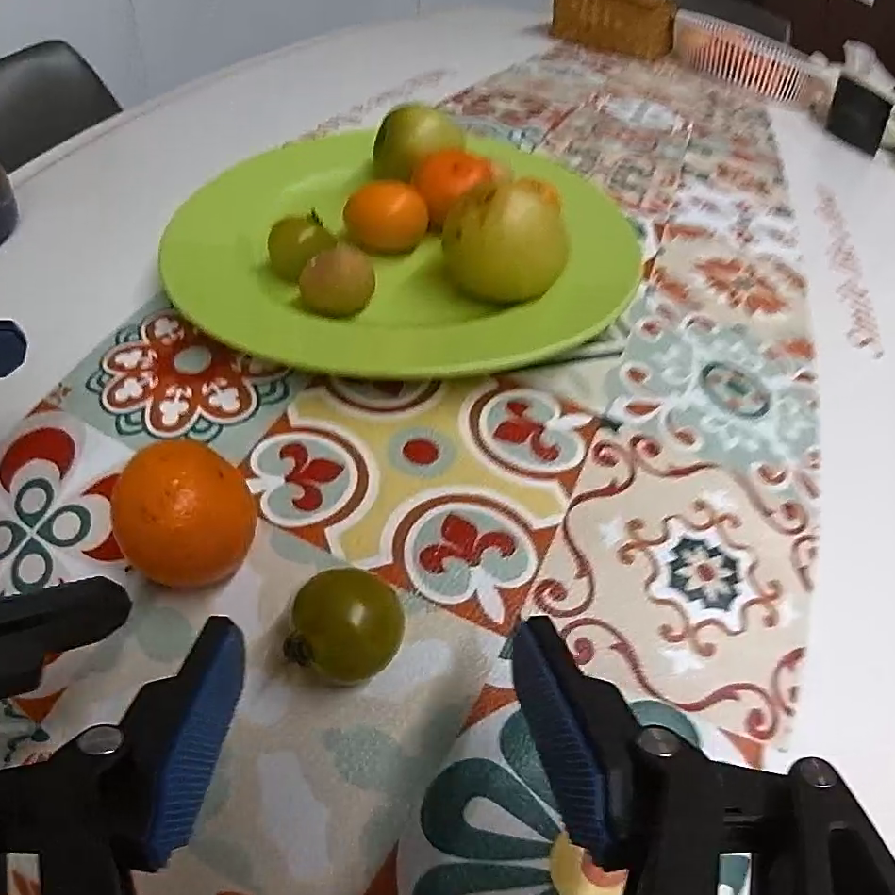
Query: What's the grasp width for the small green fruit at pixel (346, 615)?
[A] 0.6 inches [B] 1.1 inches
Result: [B] 1.1 inches
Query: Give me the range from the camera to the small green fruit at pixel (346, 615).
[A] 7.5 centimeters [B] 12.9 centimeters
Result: [B] 12.9 centimeters
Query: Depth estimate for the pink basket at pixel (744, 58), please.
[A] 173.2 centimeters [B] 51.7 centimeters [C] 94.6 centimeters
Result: [B] 51.7 centimeters
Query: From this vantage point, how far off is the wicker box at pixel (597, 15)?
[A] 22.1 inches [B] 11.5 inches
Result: [A] 22.1 inches
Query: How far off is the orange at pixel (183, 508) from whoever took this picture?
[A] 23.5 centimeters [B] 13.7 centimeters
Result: [B] 13.7 centimeters
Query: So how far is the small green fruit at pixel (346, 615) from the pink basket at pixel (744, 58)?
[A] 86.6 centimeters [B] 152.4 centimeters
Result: [A] 86.6 centimeters
